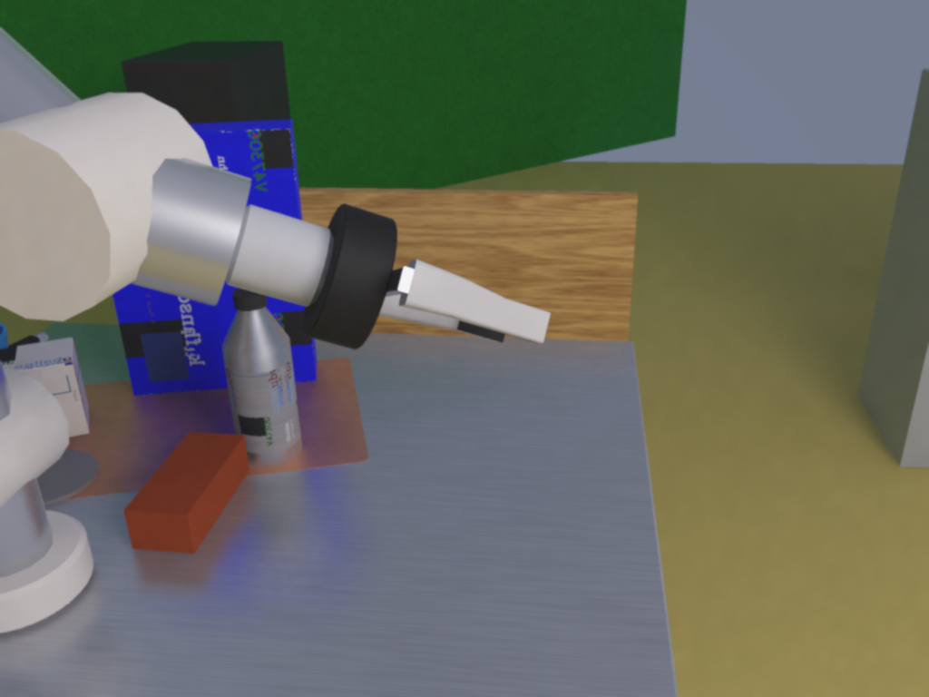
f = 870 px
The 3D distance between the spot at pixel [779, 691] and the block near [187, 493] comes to 124.8cm.
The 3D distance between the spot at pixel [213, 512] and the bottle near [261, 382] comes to 12.3cm.
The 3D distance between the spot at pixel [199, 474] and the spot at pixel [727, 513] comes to 155.5cm.
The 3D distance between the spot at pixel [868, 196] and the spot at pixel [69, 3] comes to 376.1cm.
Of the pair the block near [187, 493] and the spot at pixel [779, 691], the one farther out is the spot at pixel [779, 691].
